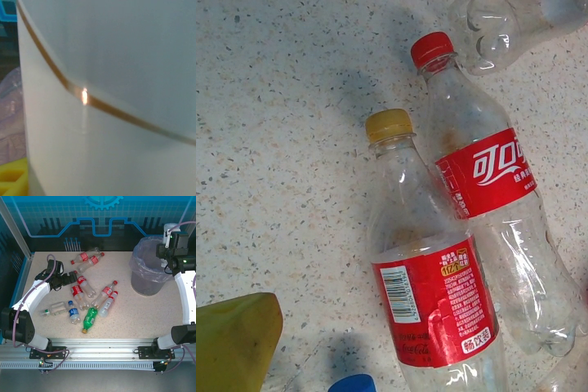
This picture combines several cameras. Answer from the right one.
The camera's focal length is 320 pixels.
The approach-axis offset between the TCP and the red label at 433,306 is 0.064 metres.
